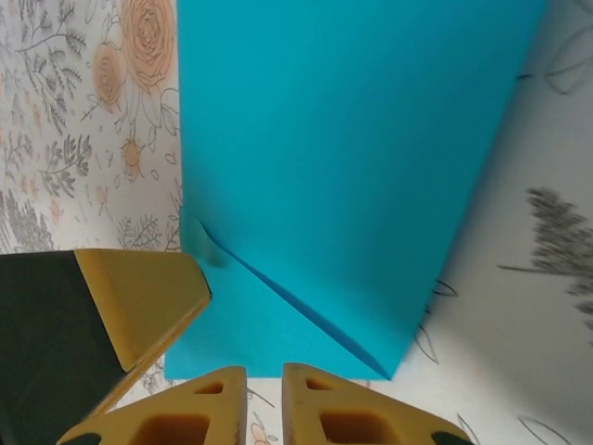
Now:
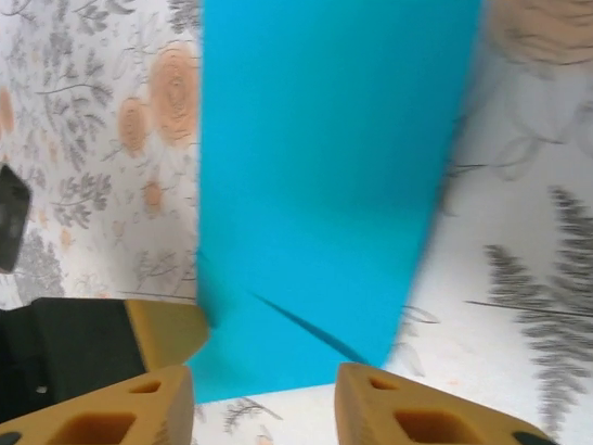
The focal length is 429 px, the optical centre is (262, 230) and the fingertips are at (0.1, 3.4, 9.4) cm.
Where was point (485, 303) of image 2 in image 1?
[523, 268]
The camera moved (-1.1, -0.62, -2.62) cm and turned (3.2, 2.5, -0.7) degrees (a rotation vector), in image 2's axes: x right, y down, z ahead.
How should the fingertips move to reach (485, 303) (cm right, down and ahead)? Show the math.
In image 1: (523, 268)
Lens distortion: small
Corrected for the turn = (523, 268) rotated by (-3.2, -2.5, 0.7) degrees = (499, 294)
Shift in x = 499 - 485 = 14 px
Pixels from centre = 499 - 262 = 237 px
Depth = (focal length · move right - pixels from centre · move ahead) / shift = (429 · (-1.1) - 237 · (-2.62)) / 14 = (-471.9 - (-620.94)) / 14 = 149.04 / 14 = 10.6 cm
Right of the camera = (x - centre x) · depth / focal length = (485 - 262) · 10.6 / 429 = 5.5 cm
Down from the camera = (y - centre y) · depth / focal length = (303 - 230) · 10.6 / 429 = 1.8 cm
From the fingertips = (right, down, depth) - fingertips = (5.5, 1.8, 10.6) - (0.1, 3.4, 9.4) = (5.4, -1.6, 1.2) cm
Between the fingers? no
